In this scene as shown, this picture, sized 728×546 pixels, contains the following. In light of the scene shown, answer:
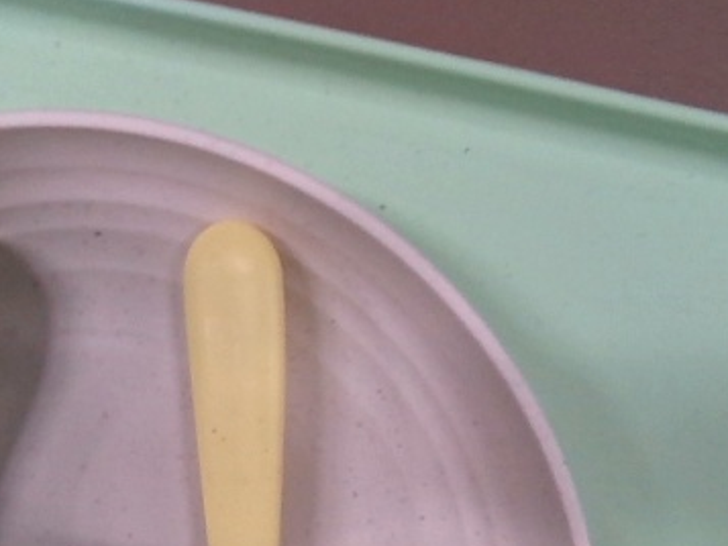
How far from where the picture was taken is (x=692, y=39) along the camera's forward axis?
170mm

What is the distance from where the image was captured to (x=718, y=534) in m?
0.17

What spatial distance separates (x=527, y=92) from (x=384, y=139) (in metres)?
0.03

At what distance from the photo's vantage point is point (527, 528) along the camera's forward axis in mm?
148

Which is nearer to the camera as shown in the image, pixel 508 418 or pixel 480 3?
pixel 508 418

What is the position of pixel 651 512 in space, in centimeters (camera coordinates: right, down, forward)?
(6.0, 5.0, 16.5)

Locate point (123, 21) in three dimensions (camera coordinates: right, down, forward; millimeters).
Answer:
(-49, -51, 163)

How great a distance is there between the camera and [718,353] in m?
0.17

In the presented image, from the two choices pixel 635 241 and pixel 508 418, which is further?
pixel 635 241

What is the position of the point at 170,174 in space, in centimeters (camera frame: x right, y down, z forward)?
(-3.6, -1.8, 14.5)

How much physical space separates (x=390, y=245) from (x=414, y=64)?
0.04m

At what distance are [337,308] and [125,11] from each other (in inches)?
2.91

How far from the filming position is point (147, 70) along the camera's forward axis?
16.6cm

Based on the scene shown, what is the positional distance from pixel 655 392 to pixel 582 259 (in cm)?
3.1

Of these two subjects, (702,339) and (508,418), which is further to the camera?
(702,339)

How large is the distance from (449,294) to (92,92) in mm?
87

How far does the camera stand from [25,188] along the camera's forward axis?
0.15 metres

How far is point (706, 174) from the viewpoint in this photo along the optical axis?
0.547 ft

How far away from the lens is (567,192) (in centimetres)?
16.6

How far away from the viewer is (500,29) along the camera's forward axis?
0.17 meters

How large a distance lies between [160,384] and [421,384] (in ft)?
0.18
